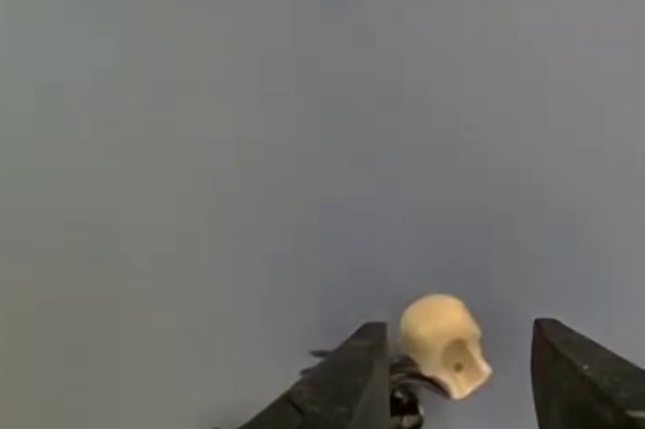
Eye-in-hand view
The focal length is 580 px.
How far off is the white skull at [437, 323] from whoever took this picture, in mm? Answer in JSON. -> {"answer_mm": 117}
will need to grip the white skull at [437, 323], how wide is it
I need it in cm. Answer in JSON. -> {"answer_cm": 1.5}
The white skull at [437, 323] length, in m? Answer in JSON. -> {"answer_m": 0.023}
